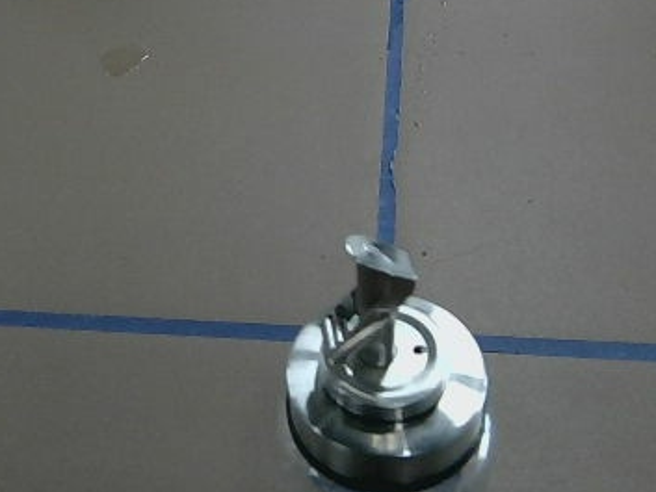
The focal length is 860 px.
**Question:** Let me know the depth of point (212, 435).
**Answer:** 39.5 centimetres.

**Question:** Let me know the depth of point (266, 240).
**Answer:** 47.7 centimetres.

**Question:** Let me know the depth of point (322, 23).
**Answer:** 62.0 centimetres.

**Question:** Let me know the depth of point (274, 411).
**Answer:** 40.4 centimetres.

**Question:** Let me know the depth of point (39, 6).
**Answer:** 64.2 centimetres.

